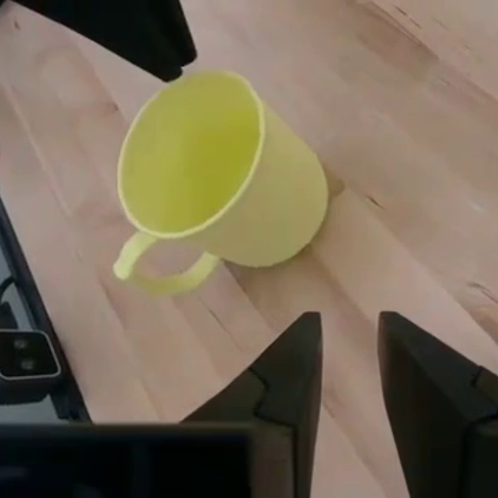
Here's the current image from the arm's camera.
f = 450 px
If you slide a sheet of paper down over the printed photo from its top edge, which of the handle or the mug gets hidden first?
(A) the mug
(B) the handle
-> (A)
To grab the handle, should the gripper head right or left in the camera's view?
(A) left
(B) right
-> (A)
